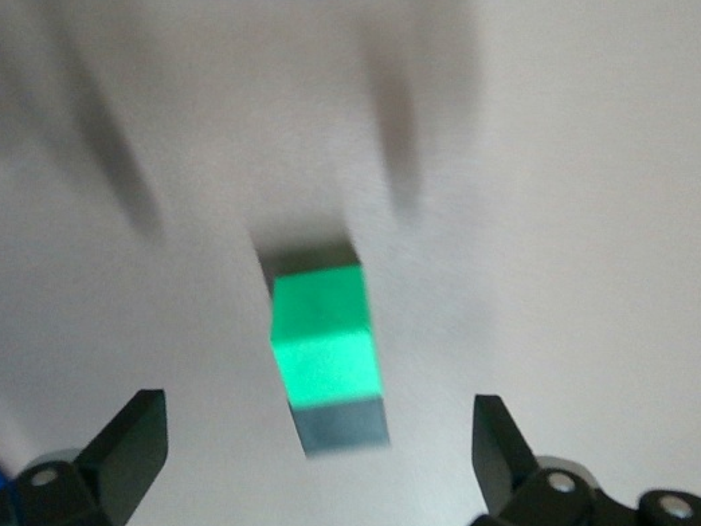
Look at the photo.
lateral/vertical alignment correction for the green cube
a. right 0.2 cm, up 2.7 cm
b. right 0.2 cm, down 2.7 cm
a
